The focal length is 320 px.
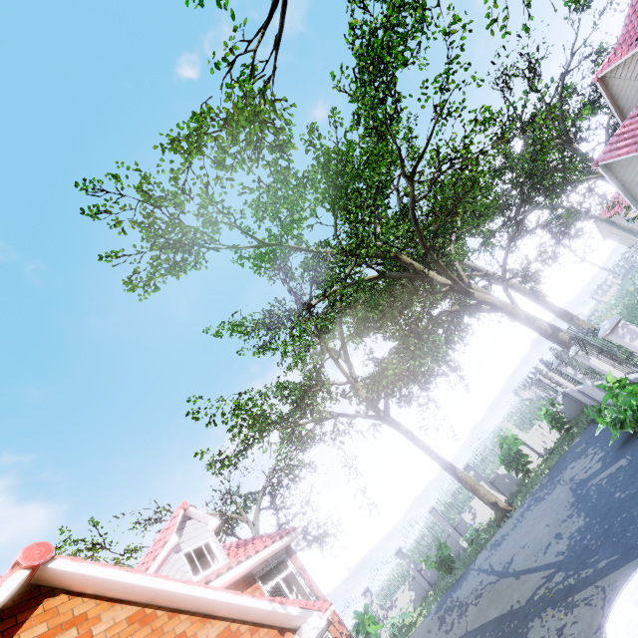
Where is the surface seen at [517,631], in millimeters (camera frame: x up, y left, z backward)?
(-7355, -4681, -7508)

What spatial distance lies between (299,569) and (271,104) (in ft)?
57.6

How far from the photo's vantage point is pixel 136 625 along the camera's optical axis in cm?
404

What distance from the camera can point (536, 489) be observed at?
1413 centimetres

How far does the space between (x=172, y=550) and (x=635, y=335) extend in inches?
581

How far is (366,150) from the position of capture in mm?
15836

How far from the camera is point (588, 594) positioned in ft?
20.5

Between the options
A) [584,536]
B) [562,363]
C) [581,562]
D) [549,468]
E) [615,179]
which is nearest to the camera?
[581,562]

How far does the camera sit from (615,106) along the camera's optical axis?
19.9 meters

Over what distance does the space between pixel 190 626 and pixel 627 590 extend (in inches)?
202

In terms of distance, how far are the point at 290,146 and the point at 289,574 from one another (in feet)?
56.6

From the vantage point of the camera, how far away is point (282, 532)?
14562mm

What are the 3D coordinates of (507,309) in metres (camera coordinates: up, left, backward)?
(0.42, -8.34, -14.08)

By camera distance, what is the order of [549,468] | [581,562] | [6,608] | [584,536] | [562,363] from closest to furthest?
[6,608] < [581,562] < [584,536] < [562,363] < [549,468]

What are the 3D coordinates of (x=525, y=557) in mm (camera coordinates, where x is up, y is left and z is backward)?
(-7531, -6525, -10062)

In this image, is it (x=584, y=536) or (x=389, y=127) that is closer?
(x=584, y=536)

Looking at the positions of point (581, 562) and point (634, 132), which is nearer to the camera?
point (581, 562)

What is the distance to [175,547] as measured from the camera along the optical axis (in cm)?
1152

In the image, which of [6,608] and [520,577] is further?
[520,577]

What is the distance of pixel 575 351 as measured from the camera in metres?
9.08

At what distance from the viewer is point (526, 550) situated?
34.0 feet

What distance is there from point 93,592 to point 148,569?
401 inches

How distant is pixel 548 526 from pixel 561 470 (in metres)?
3.89
